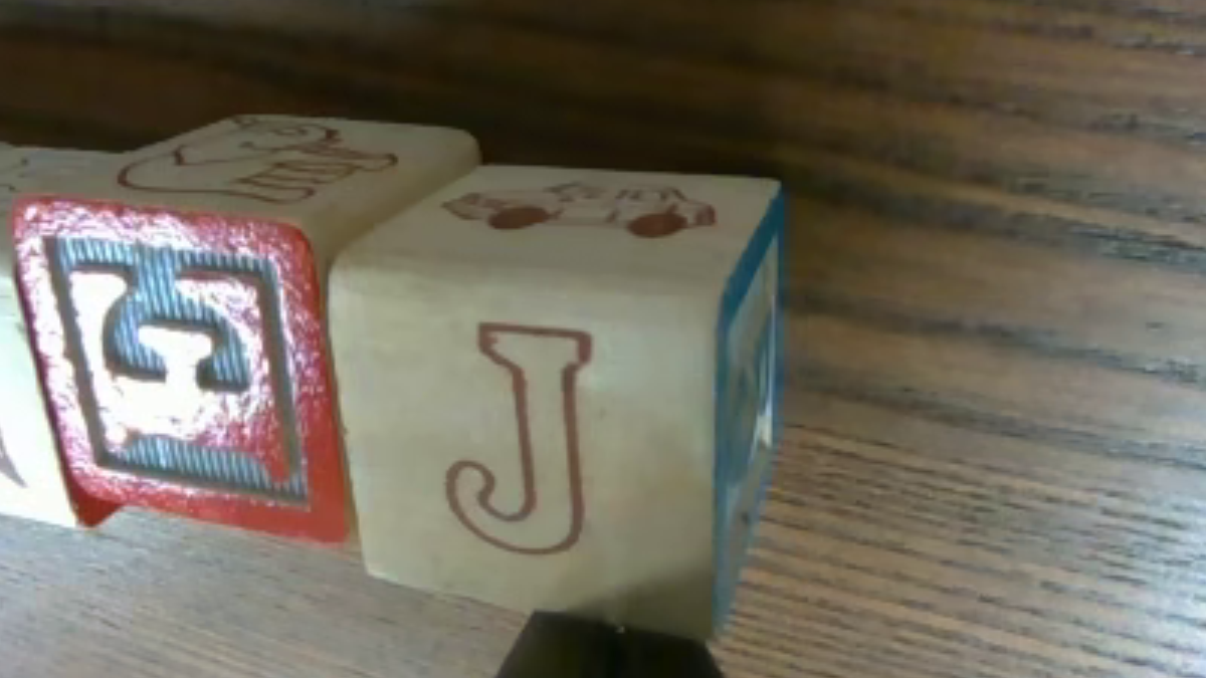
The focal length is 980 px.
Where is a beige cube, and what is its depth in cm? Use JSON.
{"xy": [559, 308], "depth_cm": 6.9}
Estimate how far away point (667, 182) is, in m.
0.09
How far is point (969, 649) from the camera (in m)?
0.10
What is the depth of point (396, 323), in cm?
7.3
